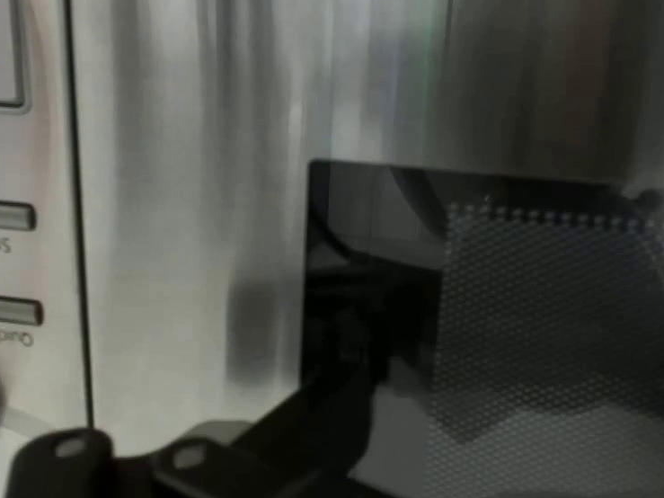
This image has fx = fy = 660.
depth to the spot at x=252, y=286: 147 millimetres
depth to the spot at x=43, y=193: 151 millimetres
depth to the spot at x=380, y=153: 135 millimetres
depth to the spot at x=242, y=125: 139 millimetres
